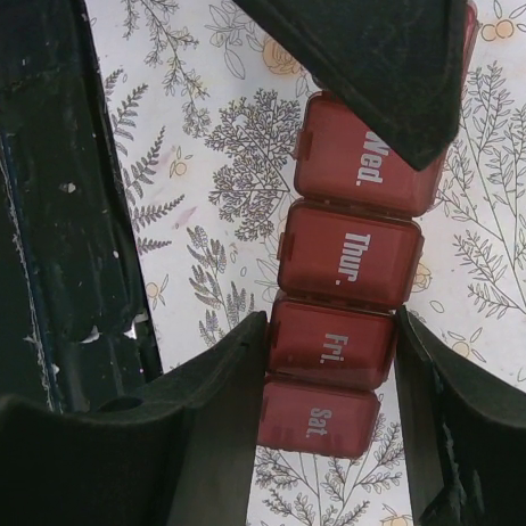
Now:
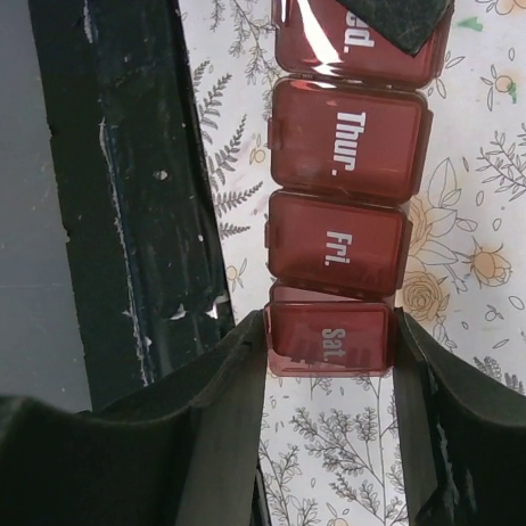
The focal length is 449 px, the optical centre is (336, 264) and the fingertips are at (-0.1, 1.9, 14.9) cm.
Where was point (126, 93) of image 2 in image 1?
[25, 99]
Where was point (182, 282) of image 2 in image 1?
[95, 303]
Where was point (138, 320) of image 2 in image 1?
[43, 346]
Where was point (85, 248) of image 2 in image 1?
out of view
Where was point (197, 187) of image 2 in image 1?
[111, 200]
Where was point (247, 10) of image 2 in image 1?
[164, 21]
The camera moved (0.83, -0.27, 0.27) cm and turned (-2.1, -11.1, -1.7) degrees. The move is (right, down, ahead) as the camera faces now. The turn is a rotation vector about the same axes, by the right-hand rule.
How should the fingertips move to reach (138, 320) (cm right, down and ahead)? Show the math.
Match in image 1: (43, 346)
Lens distortion: small, but the parallax is too slight for a reliable depth
Estimated depth: about 30.3 cm
Right of the camera = (x - centre x) * depth / focal length = (138 - 336) * 30.3 / 449 = -13.4 cm
Down from the camera = (y - centre y) * depth / focal length = (320 - 264) * 30.3 / 449 = 3.8 cm
Offset = (right, down, depth) - fingertips = (-13.4, 3.8, 30.3) - (-0.1, 1.9, 14.9) = (-13.3, 1.9, 15.4) cm
Is that point where the fingertips would close? no
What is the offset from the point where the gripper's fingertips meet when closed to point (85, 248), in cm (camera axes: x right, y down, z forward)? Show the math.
Match in image 1: out of view, so can't triangulate
Estimated depth: about 31.9 cm
Right of the camera: about -18.0 cm
Down from the camera: about -1.1 cm
Offset = (right, down, depth) - fingertips = (-18.0, -1.1, 31.9) - (-0.1, 1.9, 14.9) = (-17.9, -3.0, 17.0) cm
Is that point where the fingertips would close? no
